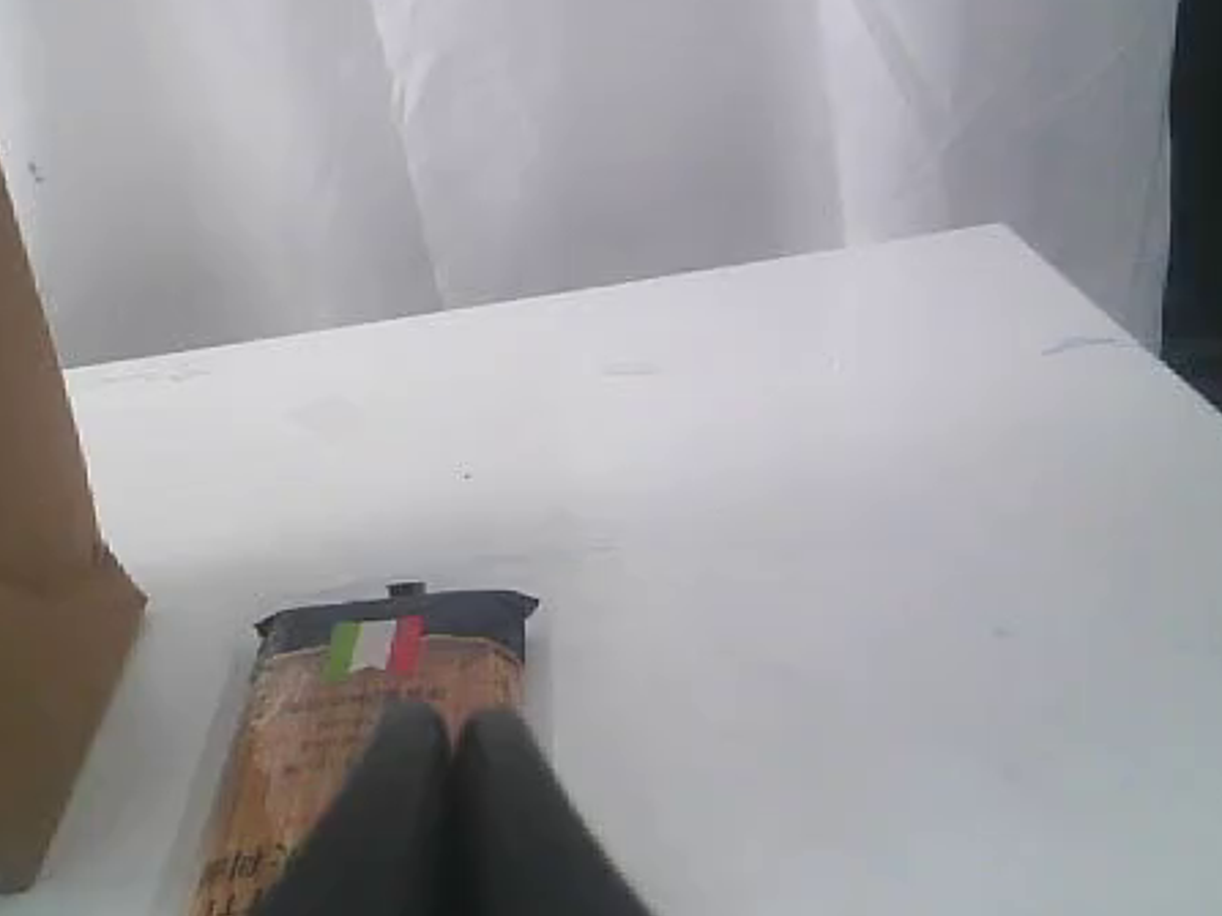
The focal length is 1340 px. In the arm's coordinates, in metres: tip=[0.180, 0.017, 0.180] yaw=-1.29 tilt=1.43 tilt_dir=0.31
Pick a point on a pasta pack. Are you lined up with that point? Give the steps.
Pasta pack: at (356, 701)
Where the gripper would land if it went straight down: below the picture
Offset right in the picture: about -0.064 m
Offset up in the picture: about 0.237 m
Picture right, in the arm's axes = (cos(yaw), sin(yaw)) = (cos(-1.29), sin(-1.29)) = (0.277, -0.961)
Picture up, in the arm's axes = (-sin(yaw), cos(yaw)) = (0.961, 0.277)
Move = offset right * picture right + offset up * picture up = -0.064 * (0.277, -0.961) + 0.237 * (0.961, 0.277) = (0.210, 0.127) m
Target = tip + move = (0.180, 0.017) + (0.210, 0.127) = (0.390, 0.144) m
Distance to move = sqrt(0.210^2 + 0.127^2) = 0.245 m
Lined up (within 0.02 m)? 0.245 >= 0.02, so no
